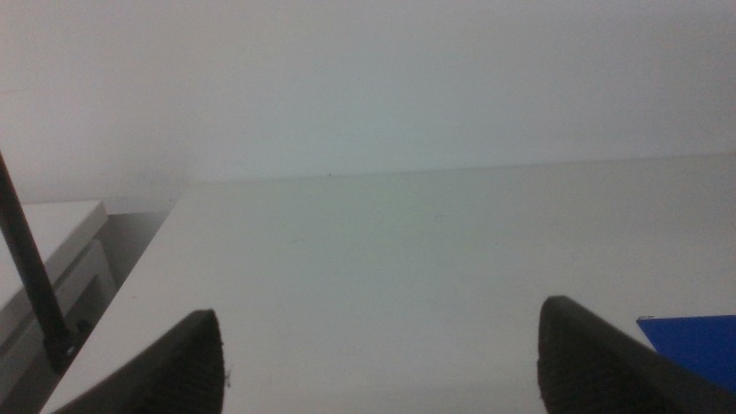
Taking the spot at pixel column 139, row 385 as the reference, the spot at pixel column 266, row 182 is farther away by 56.9 centimetres.
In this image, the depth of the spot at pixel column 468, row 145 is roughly 63.4 centimetres.
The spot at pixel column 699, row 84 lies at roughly 60.4 centimetres from the camera.
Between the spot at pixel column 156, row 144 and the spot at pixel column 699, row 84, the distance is 64.2 centimetres.
